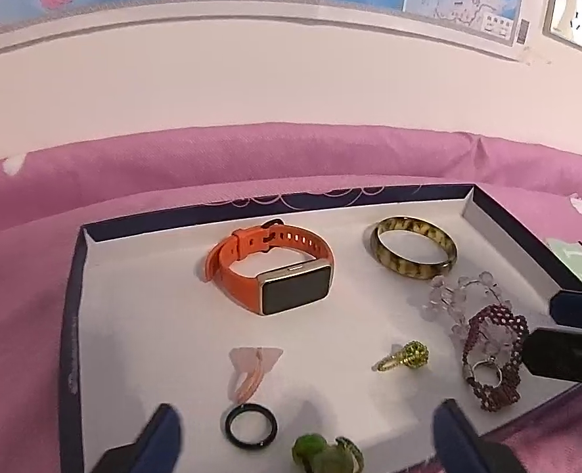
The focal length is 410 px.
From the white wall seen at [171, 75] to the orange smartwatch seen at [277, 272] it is 19.9 centimetres.
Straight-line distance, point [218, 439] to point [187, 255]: 12.5 centimetres.
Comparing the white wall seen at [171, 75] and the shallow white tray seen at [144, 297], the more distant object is the white wall.
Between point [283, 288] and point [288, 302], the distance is 1.1 centimetres.
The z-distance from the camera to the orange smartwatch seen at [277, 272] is 20.4 centimetres.
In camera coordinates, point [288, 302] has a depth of 21.4 centimetres.
